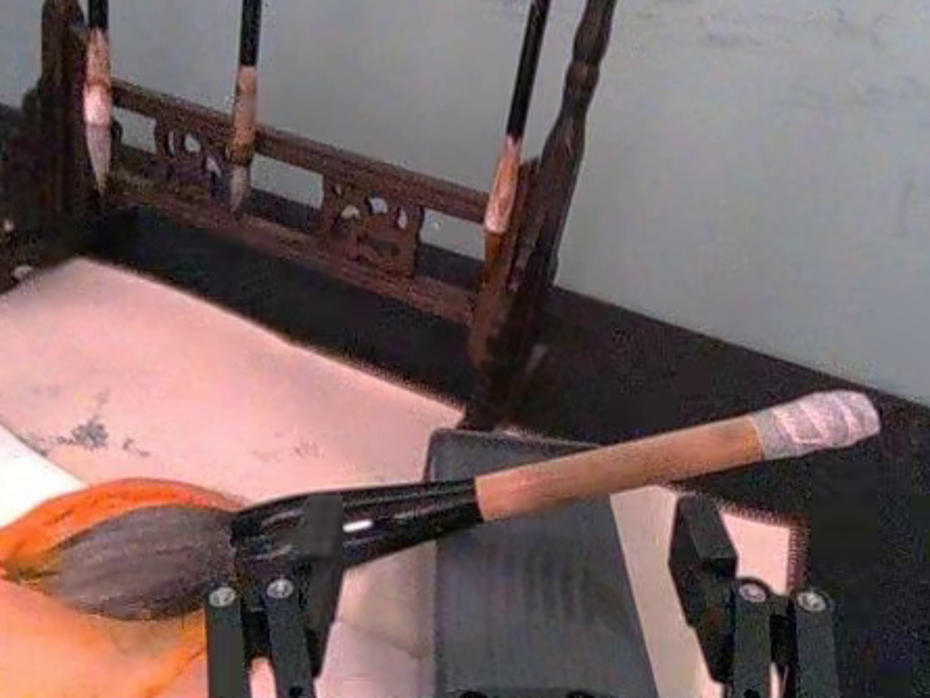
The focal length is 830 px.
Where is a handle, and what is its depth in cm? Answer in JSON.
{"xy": [837, 419], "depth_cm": 22.6}
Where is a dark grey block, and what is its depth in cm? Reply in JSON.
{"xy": [533, 600], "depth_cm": 22.9}
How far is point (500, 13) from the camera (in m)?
0.472
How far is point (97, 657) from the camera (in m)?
0.232
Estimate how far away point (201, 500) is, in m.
0.283
